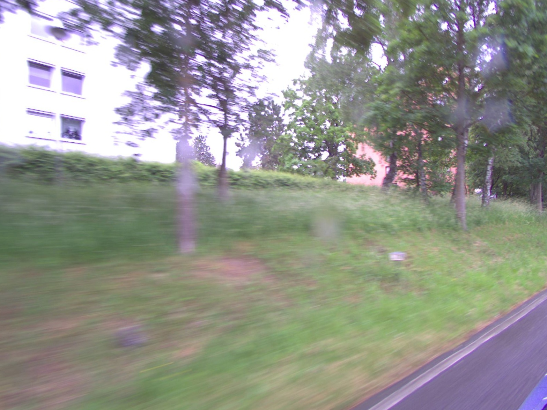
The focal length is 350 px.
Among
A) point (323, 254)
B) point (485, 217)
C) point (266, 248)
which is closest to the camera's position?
point (266, 248)

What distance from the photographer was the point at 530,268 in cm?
802

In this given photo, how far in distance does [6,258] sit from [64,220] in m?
1.10

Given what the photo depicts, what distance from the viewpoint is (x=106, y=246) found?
4.93m

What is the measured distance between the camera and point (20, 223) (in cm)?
503

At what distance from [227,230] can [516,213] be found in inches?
668

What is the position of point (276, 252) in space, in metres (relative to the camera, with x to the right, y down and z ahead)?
(0.06, 0.84, 6.43)

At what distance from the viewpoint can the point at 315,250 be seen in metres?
6.91

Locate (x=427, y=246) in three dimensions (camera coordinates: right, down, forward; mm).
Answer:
(4049, 1058, 9075)

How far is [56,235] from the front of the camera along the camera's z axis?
4766mm

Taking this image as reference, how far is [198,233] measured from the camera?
5.59 meters

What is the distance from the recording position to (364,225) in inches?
347

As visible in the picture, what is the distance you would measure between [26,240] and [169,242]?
5.89ft

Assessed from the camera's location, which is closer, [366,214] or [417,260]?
[417,260]

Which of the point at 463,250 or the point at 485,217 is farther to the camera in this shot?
the point at 485,217

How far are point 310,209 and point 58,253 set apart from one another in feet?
17.9

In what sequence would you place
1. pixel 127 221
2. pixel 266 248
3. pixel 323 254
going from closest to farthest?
pixel 127 221 → pixel 266 248 → pixel 323 254

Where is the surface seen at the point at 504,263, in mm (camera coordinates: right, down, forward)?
(5519, 1342, 8193)

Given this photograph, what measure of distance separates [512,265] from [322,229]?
4664 mm

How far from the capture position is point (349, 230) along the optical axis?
8.49m

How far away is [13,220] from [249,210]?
426cm

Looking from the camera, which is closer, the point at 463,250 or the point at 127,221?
the point at 127,221

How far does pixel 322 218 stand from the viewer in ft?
26.4
